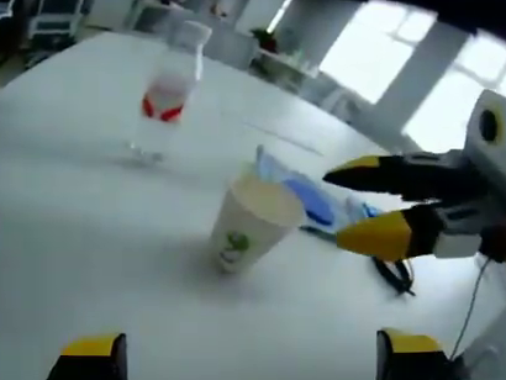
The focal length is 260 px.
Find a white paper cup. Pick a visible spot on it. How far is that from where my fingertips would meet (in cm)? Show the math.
Where the fingertips would meet: at (238, 325), depth ≈ 12.4 cm
White paper cup: at (265, 222), depth ≈ 20.1 cm
Forward = object depth - fingertip depth = 20.1 - 12.4 = 7.7 cm
Right of the fingertips ≈ 2.0 cm
Down from the fingertips ≈ -5.2 cm
Straight-line distance = sqrt(forward^2 + right^2 + down^2) = sqrt(7.7^2 + 2.0^2 + (-5.2)^2) = 9.5 cm
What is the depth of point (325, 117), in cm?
108.6
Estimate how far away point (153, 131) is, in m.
0.270
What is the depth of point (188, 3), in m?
1.759
